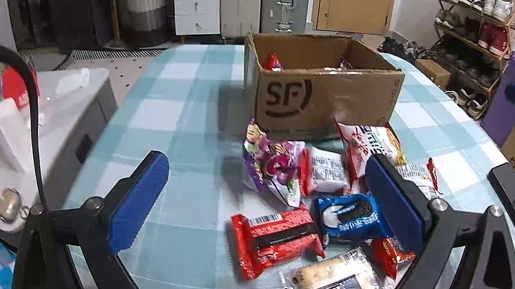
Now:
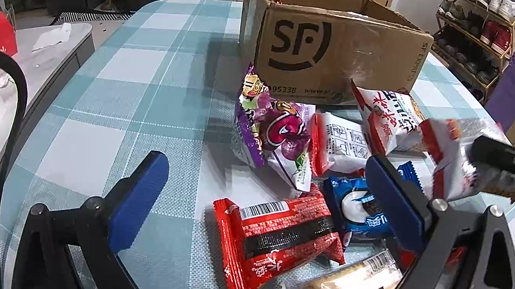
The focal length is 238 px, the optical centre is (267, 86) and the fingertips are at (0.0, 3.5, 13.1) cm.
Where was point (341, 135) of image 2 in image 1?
[322, 164]
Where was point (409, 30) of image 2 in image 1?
[381, 72]
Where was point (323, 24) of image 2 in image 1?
[305, 81]
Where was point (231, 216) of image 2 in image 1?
[243, 225]
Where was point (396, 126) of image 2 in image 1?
[367, 154]
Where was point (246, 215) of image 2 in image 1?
[253, 223]
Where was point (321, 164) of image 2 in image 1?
[307, 187]
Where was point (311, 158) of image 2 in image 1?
[300, 183]
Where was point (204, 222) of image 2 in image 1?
[224, 231]
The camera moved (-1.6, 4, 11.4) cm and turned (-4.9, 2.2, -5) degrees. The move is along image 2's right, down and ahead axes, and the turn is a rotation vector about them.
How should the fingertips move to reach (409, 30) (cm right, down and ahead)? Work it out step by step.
Match in image 1: (381, 72)
Lens distortion: too large to triangulate
Estimated depth ≈ 24.4 cm
Right of the camera ≈ 17.2 cm
Down from the camera ≈ -6.9 cm
From the fingertips = (right, down, depth) - fingertips = (17.2, -6.9, 24.4) - (0.0, 3.5, 13.1) = (17.2, -10.4, 11.3) cm
Is that point where the fingertips would close? no
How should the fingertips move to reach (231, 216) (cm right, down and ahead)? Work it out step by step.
Match in image 1: (243, 225)
Lens distortion: too large to triangulate
Estimated depth ≈ 14.3 cm
Right of the camera ≈ -2.4 cm
Down from the camera ≈ 8.8 cm
From the fingertips = (right, down, depth) - fingertips = (-2.4, 8.8, 14.3) - (0.0, 3.5, 13.1) = (-2.4, 5.3, 1.2) cm
Is that point where the fingertips would close? no
